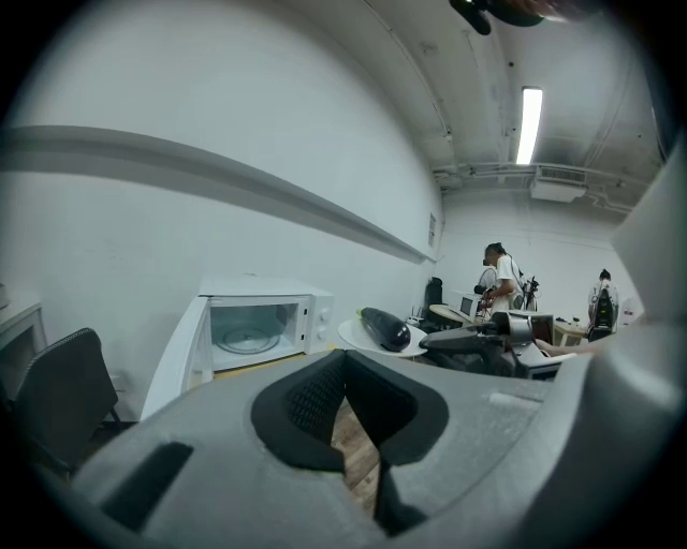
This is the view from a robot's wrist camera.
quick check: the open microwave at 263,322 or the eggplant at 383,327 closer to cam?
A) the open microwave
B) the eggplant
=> B) the eggplant
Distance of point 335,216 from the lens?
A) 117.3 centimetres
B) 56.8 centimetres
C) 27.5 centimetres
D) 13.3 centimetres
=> A) 117.3 centimetres
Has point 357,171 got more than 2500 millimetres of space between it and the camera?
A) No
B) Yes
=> A) No
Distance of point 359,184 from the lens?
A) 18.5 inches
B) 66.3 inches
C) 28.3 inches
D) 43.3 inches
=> D) 43.3 inches
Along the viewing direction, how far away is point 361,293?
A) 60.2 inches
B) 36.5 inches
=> A) 60.2 inches
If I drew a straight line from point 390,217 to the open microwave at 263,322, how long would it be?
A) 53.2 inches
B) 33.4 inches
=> A) 53.2 inches
